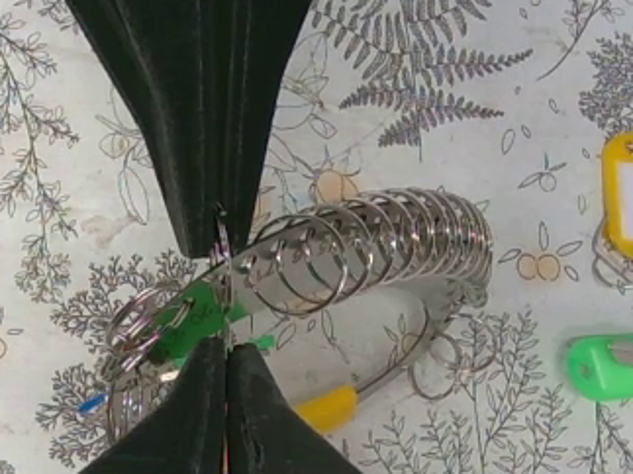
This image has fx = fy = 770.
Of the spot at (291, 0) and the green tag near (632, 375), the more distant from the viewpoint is the green tag near (632, 375).
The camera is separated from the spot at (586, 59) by 30.0 cm.
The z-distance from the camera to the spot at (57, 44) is 25.6 cm.
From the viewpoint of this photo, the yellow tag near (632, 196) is 28.9 cm away.
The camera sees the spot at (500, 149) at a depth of 28.6 cm.
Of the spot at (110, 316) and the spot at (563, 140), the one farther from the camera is the spot at (563, 140).
